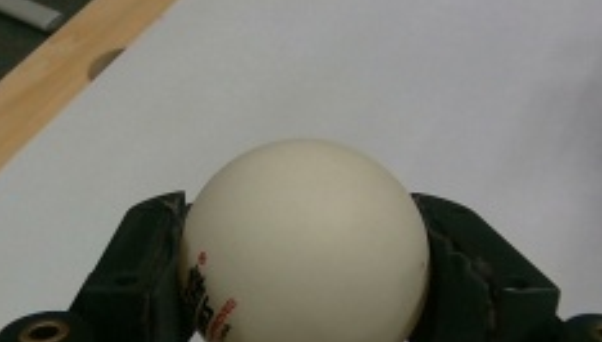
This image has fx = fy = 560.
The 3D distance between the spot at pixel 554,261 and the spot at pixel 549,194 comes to 5 cm.
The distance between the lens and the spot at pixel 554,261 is 31 cm.
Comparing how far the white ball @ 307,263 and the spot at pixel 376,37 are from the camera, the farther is the spot at pixel 376,37.
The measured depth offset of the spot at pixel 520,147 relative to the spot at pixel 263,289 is 29 cm.
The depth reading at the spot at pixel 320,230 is 7 cm.
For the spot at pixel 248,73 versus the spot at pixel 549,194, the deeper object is the spot at pixel 248,73.
